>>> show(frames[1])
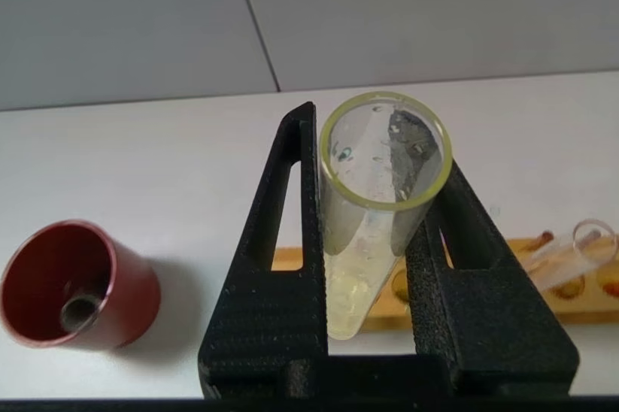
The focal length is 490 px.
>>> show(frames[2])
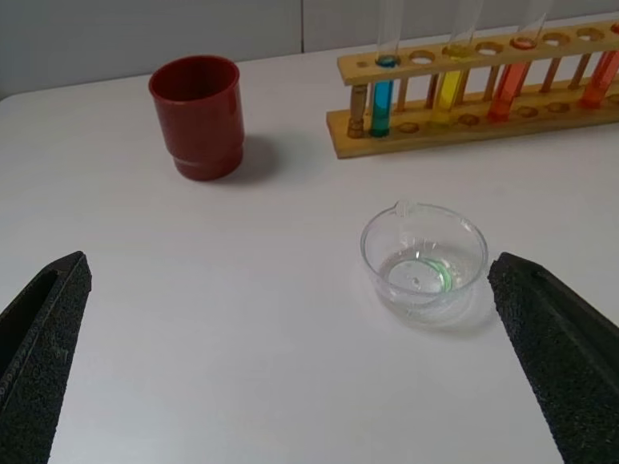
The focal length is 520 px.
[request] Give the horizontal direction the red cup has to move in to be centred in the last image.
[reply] right
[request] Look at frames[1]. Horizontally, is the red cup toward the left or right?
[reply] left
